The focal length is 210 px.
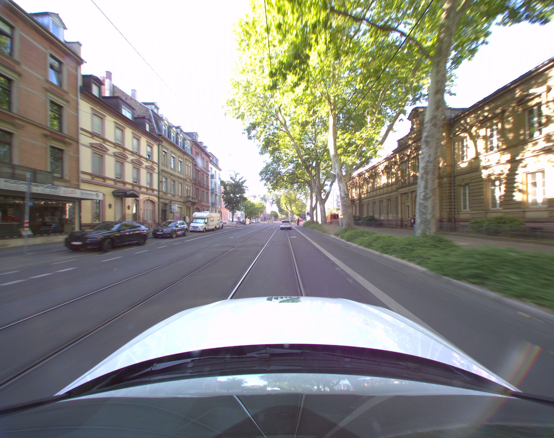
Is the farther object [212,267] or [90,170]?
[90,170]

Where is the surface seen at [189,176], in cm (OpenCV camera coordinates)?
(-1640, -735, 3730)

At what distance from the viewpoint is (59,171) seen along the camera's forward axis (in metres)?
16.7

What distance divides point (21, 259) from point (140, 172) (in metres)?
17.8

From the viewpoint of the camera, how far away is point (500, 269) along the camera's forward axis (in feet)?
14.0

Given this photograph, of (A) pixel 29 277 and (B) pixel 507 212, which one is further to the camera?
(B) pixel 507 212

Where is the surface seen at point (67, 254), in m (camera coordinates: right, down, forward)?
(-11.11, 1.87, 10.80)

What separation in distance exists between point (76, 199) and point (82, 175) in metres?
2.15

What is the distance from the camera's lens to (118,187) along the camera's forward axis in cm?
2099

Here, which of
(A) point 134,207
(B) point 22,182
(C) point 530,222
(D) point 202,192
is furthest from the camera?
(D) point 202,192

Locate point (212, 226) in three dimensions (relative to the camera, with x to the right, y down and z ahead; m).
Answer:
(-10.20, 1.24, 30.89)

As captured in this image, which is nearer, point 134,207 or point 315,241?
point 315,241

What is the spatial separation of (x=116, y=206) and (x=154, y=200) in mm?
6088

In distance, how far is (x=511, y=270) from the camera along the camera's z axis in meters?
4.22

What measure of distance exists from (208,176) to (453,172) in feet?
144

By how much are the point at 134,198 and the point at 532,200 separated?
34.6 metres

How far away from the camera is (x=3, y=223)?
520 inches

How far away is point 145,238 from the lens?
50.1 feet

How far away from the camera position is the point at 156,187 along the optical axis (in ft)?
90.4

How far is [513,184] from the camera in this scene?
46.7 feet

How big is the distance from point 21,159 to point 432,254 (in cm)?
2272

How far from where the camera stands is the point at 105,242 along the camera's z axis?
11.6 meters

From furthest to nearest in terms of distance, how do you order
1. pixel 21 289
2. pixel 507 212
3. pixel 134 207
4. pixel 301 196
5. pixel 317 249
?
pixel 301 196
pixel 134 207
pixel 507 212
pixel 317 249
pixel 21 289
